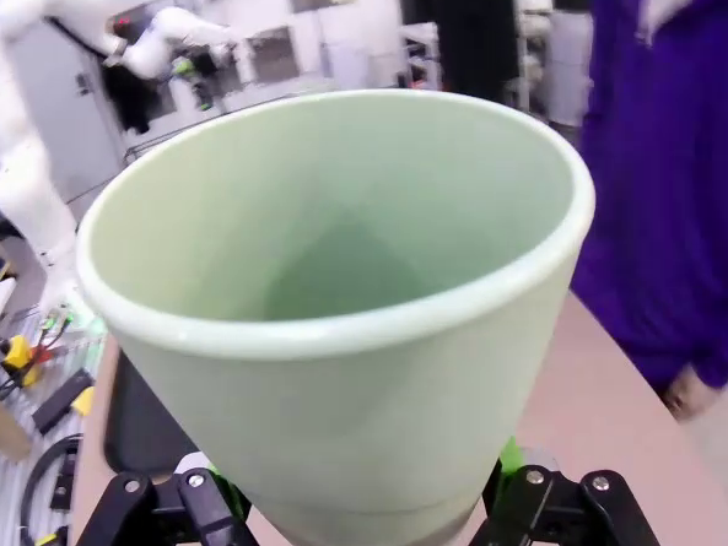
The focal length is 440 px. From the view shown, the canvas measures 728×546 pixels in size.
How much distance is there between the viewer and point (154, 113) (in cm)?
351.5

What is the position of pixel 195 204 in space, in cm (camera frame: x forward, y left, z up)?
(9.8, 3.9, 1.6)

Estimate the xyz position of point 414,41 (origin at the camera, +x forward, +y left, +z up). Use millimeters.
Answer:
(3334, -414, 1913)

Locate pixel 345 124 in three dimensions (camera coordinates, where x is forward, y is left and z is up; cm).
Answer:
(10.8, 0.5, 3.7)

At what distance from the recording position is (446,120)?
0.10 m

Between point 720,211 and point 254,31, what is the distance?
3906mm

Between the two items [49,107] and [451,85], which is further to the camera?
[49,107]

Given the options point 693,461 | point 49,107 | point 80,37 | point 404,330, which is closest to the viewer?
point 404,330

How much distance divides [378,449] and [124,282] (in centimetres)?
5.3

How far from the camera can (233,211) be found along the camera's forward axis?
107 mm

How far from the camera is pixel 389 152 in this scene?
10.9 cm

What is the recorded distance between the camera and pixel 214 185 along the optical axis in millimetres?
101

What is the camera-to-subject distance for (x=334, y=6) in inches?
137.38

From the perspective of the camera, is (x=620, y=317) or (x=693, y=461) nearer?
(x=693, y=461)

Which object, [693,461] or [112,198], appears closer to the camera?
[112,198]

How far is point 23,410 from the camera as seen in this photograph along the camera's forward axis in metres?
0.67

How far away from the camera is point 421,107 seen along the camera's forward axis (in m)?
0.10

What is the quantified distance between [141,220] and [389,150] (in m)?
0.06

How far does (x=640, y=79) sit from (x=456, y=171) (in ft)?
1.61

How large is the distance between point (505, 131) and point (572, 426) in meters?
0.34

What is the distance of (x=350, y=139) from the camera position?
0.11 metres

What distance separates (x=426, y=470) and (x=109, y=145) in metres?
4.36

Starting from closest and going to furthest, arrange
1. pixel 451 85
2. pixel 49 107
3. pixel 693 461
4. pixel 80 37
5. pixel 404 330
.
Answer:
pixel 404 330 < pixel 693 461 < pixel 80 37 < pixel 451 85 < pixel 49 107
